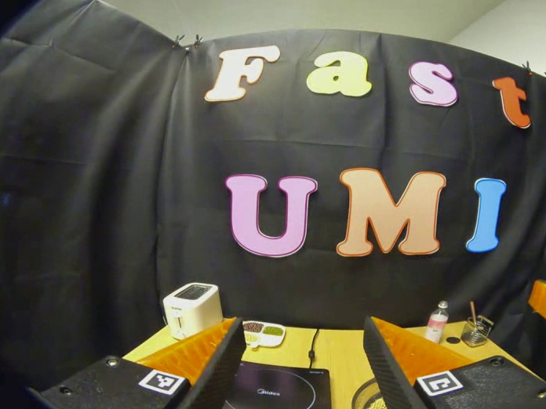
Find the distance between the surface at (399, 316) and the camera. 73.3 centimeters
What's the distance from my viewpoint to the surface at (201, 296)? 70.9 centimeters
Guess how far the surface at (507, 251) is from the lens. 62.8 centimeters
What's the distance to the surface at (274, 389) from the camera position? 41.4 centimeters
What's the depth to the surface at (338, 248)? 76.6 centimeters
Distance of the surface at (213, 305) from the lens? 75.0 centimeters
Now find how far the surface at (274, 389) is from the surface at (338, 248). 51.3 centimeters
